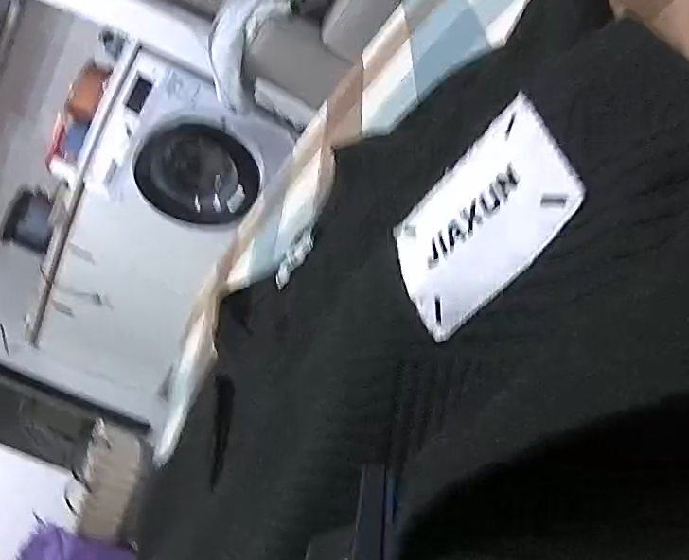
Give me the range from the camera to pixel (123, 76). (Unit: m) -> 2.18 meters.
Give me the range from the camera to pixel (595, 1). (Unit: m) -> 0.20 meters.
Give me the range from the camera to pixel (332, 113). (Unit: m) -> 0.59 meters.
Give me the range from the camera to pixel (180, 43). (Unit: m) -> 2.08 meters.
Give me the range from the camera to pixel (29, 163). (Unit: m) -> 3.08 meters.
Give me the range from the camera to pixel (289, 147). (Unit: m) -> 2.39 meters.
